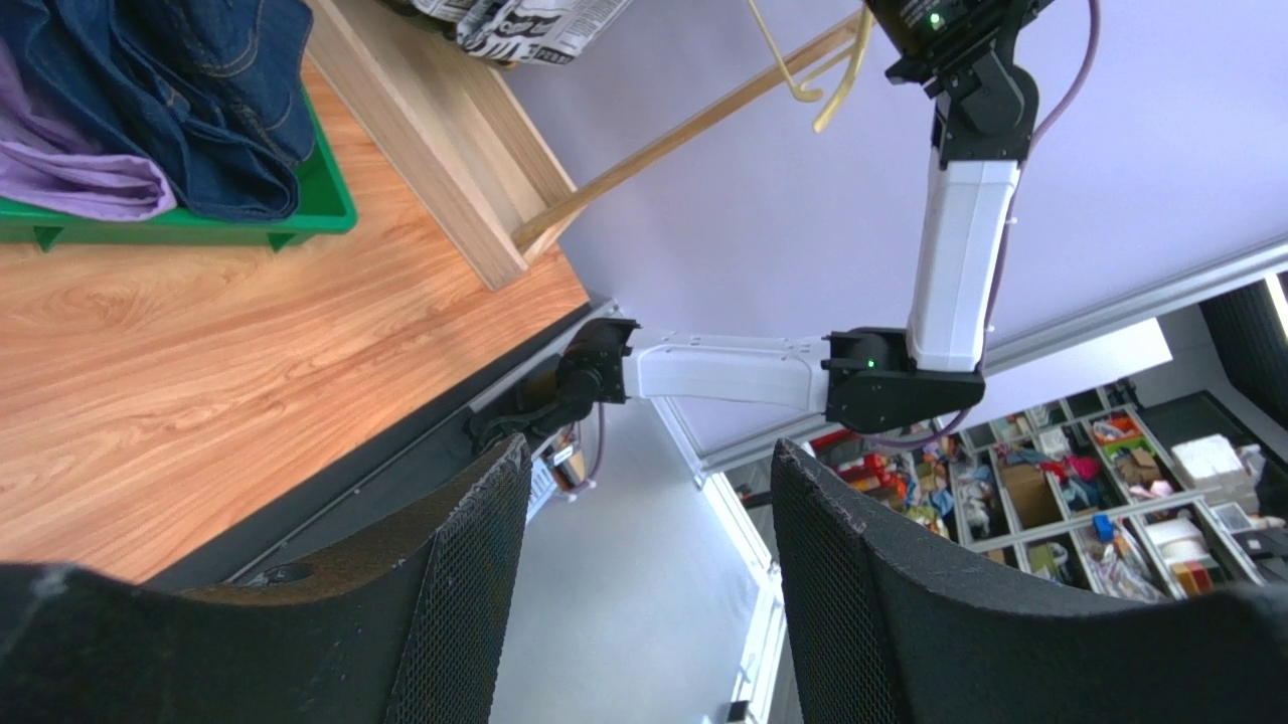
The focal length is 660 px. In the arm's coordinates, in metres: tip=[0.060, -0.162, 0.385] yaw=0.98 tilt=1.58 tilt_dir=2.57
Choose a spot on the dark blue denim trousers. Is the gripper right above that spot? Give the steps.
Dark blue denim trousers: at (167, 73)
Where the gripper would land: (19, 705)
Error right in the image ≈ -0.133 m, after correcting for the viewing angle (in raw pixels, the point is right of the landing spot)
Error up in the image ≈ 0.318 m
Image right, in the arm's axes = (cos(yaw), sin(yaw)) = (cos(0.98), sin(0.98)) = (0.557, 0.830)
Image up, in the arm's axes = (-sin(yaw), cos(yaw)) = (-0.830, 0.557)
Move = error right * image right + error up * image up = -0.133 * (0.557, 0.830) + 0.318 * (-0.830, 0.557) = (-0.338, 0.067) m
New position = tip + move = (0.060, -0.162) + (-0.338, 0.067) = (-0.278, -0.095) m
Length of the move = sqrt((-0.338)^2 + 0.067^2) = 0.345 m
Lined up (within 0.02 m)? 0.345 >= 0.02, so no
